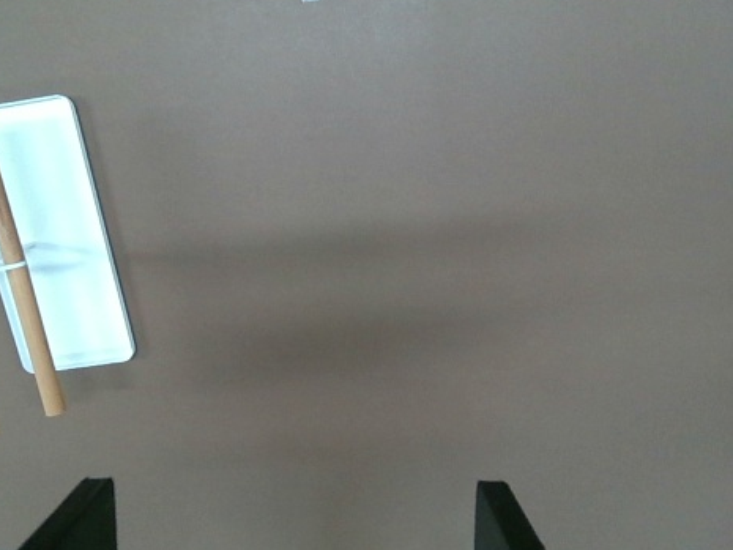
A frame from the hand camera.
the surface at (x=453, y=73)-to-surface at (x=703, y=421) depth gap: 9 cm
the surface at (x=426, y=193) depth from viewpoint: 52 cm
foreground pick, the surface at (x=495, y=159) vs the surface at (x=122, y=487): the surface at (x=495, y=159)
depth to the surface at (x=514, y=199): 53 cm
